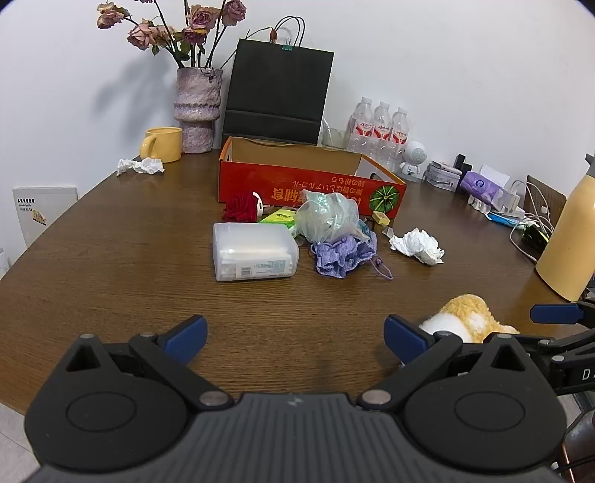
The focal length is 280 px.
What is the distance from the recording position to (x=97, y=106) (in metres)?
0.651

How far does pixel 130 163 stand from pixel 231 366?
52.2cm

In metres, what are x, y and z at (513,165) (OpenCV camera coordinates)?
(0.973, -0.373, 0.929)

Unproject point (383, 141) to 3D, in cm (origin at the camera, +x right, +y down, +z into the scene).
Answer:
(27.4, -33.7, 79.9)

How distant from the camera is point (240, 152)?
61.3cm

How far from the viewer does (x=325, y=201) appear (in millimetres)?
339

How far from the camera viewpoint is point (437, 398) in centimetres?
5.4

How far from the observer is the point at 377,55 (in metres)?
0.691

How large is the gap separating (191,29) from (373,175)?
0.544m

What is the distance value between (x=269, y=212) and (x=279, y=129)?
1.172 ft

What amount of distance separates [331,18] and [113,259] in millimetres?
844

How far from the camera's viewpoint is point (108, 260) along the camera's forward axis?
0.901 ft

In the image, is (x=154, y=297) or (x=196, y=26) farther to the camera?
(x=196, y=26)

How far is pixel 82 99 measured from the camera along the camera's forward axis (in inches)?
24.43

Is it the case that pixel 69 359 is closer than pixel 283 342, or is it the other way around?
pixel 69 359

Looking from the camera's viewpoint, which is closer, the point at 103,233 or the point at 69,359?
the point at 69,359

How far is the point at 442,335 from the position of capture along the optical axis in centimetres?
9.1
